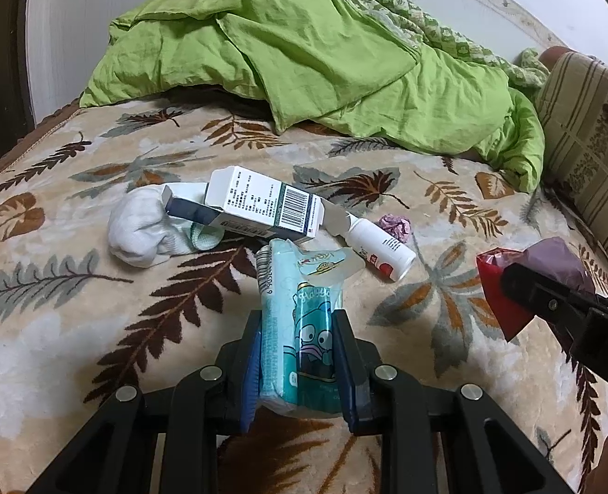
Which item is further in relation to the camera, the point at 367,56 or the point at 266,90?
the point at 367,56

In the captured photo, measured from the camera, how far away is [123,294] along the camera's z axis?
0.171 meters

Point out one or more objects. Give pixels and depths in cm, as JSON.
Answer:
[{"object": "teal cartoon-printed tissue pack", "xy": [302, 335], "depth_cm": 10.5}]

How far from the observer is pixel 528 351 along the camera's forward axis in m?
0.191

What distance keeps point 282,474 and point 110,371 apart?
0.372 feet

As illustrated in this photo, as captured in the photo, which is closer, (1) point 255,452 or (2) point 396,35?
(1) point 255,452

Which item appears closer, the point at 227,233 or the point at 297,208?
the point at 297,208

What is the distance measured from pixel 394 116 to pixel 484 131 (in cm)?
21.8

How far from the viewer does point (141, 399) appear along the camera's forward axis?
63mm

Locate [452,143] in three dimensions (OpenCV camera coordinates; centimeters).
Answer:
(30.7, -21.2, 50.4)

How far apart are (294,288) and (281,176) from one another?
228 millimetres

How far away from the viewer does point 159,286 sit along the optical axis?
7.26 inches

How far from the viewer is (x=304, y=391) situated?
96mm

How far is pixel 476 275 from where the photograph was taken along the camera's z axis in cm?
26.2

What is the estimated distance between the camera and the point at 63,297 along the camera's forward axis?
0.501 ft

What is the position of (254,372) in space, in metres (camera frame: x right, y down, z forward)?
(-0.016, 0.042, 0.087)

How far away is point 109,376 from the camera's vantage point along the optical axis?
126mm

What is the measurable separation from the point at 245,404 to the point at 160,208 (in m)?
0.158
